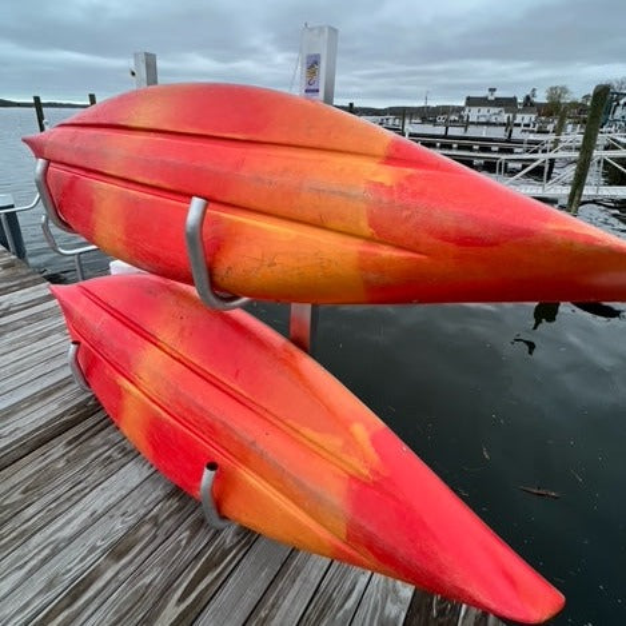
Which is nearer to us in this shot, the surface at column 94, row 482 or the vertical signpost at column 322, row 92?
the vertical signpost at column 322, row 92

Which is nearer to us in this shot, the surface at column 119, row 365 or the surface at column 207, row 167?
the surface at column 207, row 167

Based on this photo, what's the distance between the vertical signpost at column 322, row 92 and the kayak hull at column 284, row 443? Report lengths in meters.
around 1.55 m

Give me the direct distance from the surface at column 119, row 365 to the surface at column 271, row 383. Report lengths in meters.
around 1.03 m

